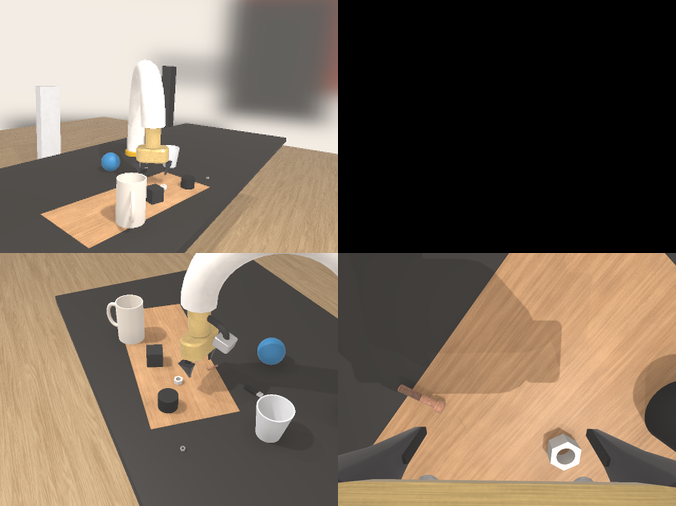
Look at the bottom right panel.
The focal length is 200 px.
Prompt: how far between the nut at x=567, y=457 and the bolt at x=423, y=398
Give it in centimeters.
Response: Straight line: 10.3cm.

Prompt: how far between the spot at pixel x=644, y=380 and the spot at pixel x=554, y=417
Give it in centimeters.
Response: Straight line: 6.2cm.

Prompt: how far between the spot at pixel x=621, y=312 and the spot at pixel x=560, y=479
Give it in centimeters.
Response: Straight line: 12.1cm.

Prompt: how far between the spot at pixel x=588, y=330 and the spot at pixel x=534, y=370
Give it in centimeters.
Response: Straight line: 4.0cm.

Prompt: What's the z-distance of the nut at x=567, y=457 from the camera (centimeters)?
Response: Estimated at 13.5cm.

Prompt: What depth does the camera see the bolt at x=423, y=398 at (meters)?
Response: I'd estimate 0.120m.

